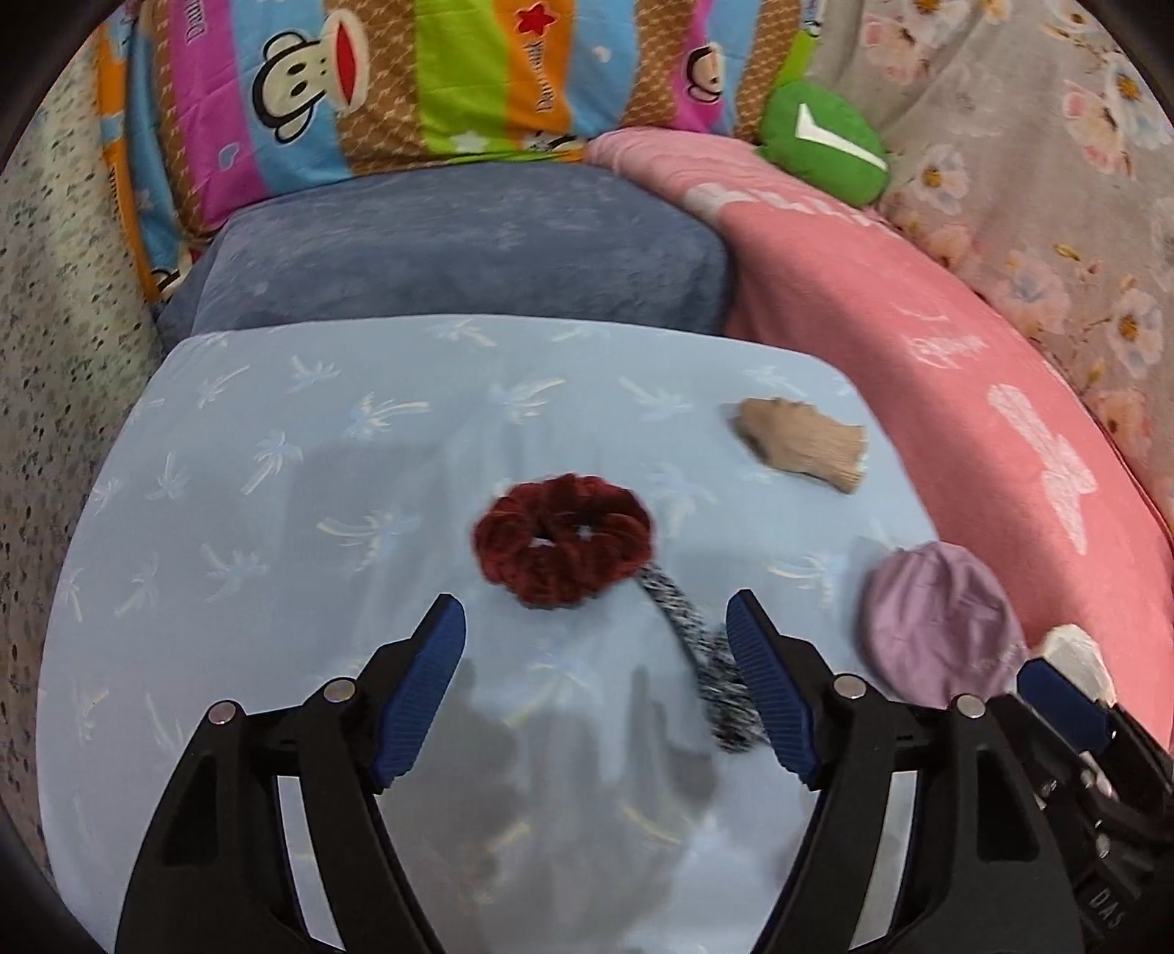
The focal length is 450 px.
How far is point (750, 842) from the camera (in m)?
0.15
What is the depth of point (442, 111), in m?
0.51
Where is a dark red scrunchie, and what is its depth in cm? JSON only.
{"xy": [562, 538], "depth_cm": 20.6}
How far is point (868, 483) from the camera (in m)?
0.30
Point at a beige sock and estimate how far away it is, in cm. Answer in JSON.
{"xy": [804, 442], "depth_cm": 27.0}
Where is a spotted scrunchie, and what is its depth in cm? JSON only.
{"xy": [709, 663], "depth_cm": 19.5}
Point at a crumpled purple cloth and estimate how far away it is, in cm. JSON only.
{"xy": [935, 619], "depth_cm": 20.7}
